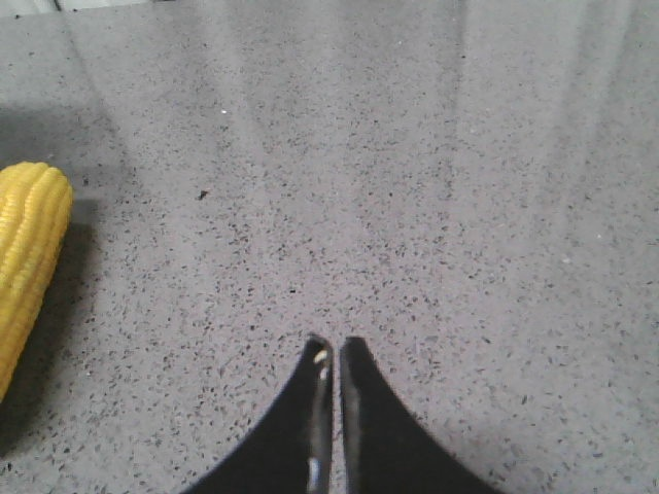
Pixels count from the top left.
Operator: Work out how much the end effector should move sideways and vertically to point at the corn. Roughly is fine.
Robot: left: 15 centimeters, up: 0 centimeters
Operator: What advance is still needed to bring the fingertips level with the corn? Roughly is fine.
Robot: around 15 centimeters
